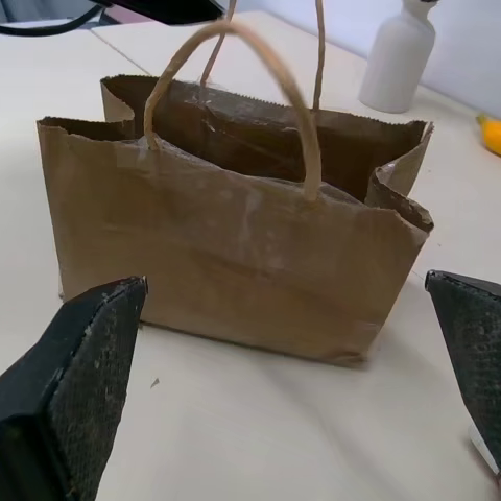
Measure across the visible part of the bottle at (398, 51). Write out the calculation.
True size ≈ 8.0 cm
Edges: (373, 43), (426, 61)
Size in the image = √((426 - 373)² + (61 - 43)²) = 56 px
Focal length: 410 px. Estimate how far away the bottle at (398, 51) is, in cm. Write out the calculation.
Distance = focal length × true size / size in the image = 410 × 8.0 / 56 = 58.6 cm
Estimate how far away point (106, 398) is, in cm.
7.5
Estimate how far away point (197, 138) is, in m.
0.273
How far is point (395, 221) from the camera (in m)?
0.191
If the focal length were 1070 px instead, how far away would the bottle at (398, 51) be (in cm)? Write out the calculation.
Distance = focal length × true size / size in the image = 1070 × 8.0 / 56 = 152.9 cm
